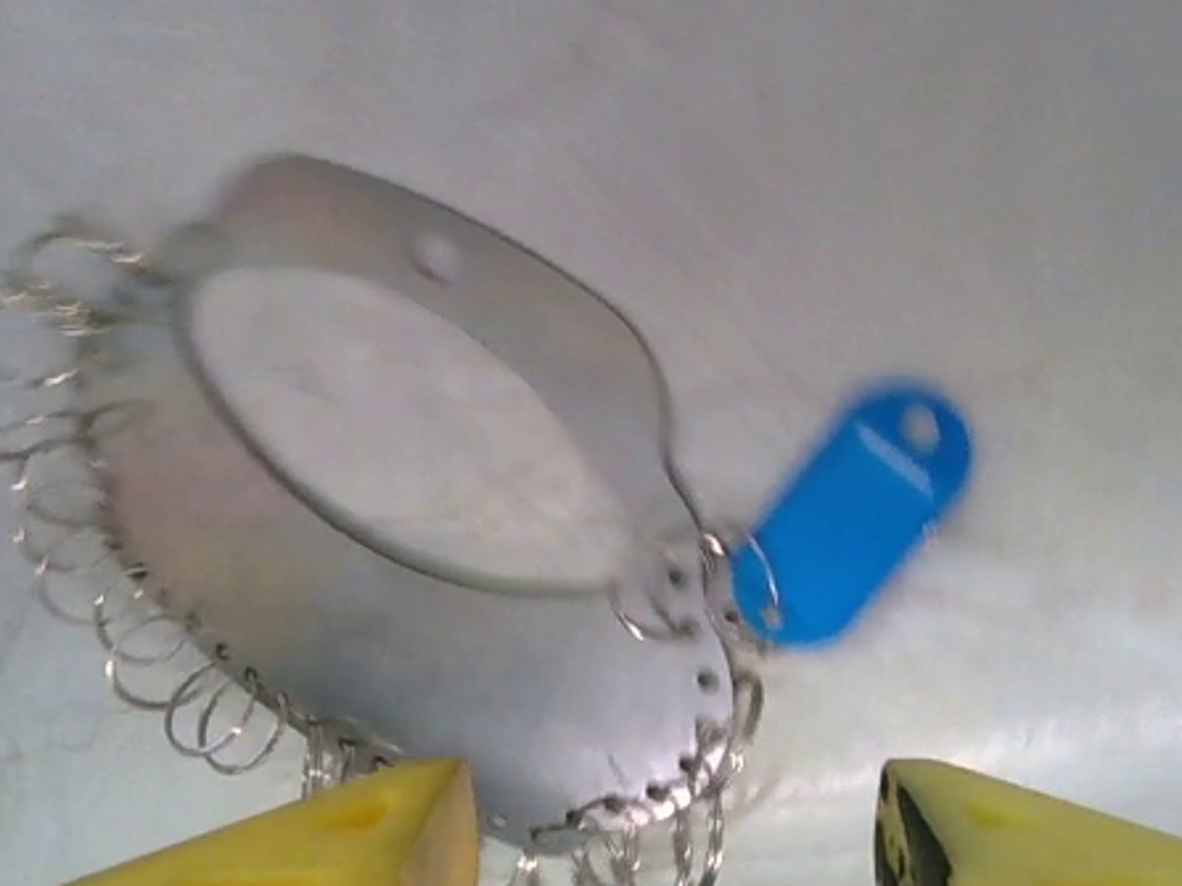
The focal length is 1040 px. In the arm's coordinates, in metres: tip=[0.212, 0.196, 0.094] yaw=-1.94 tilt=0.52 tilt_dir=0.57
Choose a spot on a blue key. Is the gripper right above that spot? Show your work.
Blue key: at (860, 517)
Where the gripper would land: (887, 559)
Offset right in the image ≈ -0.005 m
Offset up in the image ≈ 0.007 m
Image right, in the arm's axes = (cos(yaw), sin(yaw)) = (cos(-1.94), sin(-1.94)) = (-0.361, -0.933)
Image up, in the arm's axes = (-sin(yaw), cos(yaw)) = (0.933, -0.361)
Move = offset right × image right + offset up × image up = -0.005 × (-0.361, -0.933) + 0.007 × (0.933, -0.361) = (0.008, 0.002) m
Target = tip + move = (0.212, 0.196) + (0.008, 0.002) = (0.220, 0.198) m
Distance to move = √(0.008² + 0.002²) = 0.008 m
Lined up (within 0.02 m)? 0.008 < 0.02, so yes
